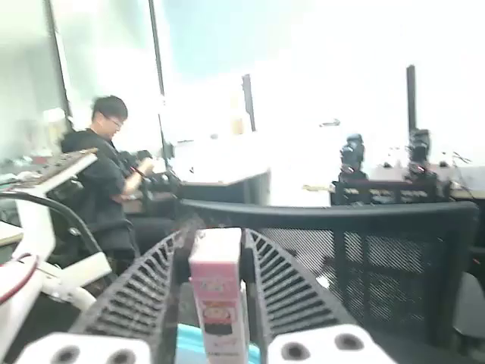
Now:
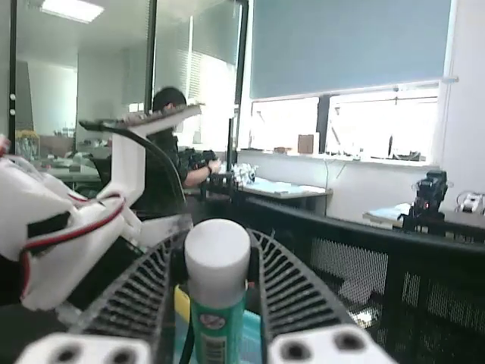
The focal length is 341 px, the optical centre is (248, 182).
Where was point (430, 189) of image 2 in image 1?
[351, 154]
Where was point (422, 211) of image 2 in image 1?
[349, 175]
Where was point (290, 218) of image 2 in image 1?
[223, 209]
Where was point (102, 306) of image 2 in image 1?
on the gripper
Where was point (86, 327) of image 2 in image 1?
on the gripper
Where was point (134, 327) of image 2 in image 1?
on the gripper
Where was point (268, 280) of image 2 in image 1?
on the gripper
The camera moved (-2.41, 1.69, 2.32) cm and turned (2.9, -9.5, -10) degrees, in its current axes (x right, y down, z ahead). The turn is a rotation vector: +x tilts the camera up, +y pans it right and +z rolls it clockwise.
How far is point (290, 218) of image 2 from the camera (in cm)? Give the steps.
Match in image 1: (223, 209)
Lens distortion: small
Without the rotation = (223, 209) rotated by (-2.9, 9.5, 10) degrees = (274, 227)
Disparity in x = 274 − 290 = -16 px
Pixels from centre = 274 − 248 = 26 px
Depth = (focal length × move right − pixels from centre × move ahead) ÷ disparity = (341 × (-2.41) − 26 × 2.32) ÷ (-16) = (-821.81 − 60.32) ÷ (-16) = -882.13 ÷ (-16) = 55.1 cm
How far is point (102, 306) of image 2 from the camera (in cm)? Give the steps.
Match in image 1: it moves with the camera, so can't triangulate
Depth ≈ 8.5 cm
